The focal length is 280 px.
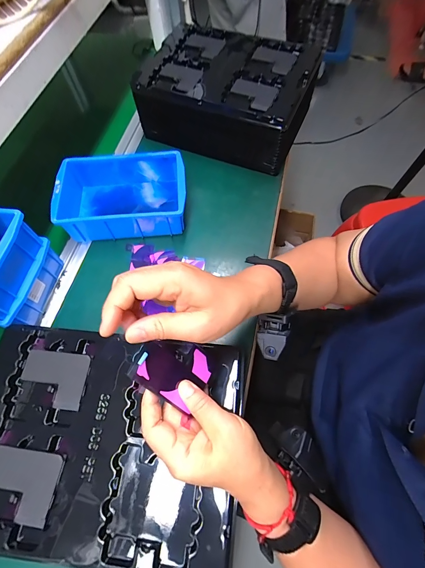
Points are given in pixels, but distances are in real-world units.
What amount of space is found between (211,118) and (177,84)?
3.45 inches

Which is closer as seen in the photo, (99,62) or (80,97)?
(99,62)

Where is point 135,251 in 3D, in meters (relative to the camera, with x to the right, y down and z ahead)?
(-0.128, -0.054, 0.469)

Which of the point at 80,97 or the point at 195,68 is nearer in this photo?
the point at 195,68

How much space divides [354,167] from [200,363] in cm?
123.2

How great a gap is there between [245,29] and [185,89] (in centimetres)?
117.4

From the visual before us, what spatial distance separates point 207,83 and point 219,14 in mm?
1169

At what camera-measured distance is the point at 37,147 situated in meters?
1.03

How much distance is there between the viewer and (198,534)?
0.26m

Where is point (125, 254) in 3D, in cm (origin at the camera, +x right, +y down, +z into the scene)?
(-14.2, -4.8, 46.2)

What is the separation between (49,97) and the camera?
899mm

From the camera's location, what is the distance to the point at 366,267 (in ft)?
1.02

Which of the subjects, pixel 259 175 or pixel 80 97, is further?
pixel 80 97

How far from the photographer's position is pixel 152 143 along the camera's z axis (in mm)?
592

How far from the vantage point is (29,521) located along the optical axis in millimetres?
271

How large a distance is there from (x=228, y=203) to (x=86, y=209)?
0.828ft

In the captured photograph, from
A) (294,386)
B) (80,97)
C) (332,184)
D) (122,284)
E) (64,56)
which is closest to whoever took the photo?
(122,284)

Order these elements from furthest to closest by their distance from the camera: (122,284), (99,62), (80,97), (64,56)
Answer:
(80,97), (99,62), (64,56), (122,284)

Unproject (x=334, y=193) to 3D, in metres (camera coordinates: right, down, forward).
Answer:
(0.579, -0.430, 1.344)

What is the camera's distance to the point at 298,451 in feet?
0.95

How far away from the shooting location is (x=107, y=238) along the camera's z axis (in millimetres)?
474

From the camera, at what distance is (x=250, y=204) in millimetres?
522

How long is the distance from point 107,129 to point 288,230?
74.5 cm
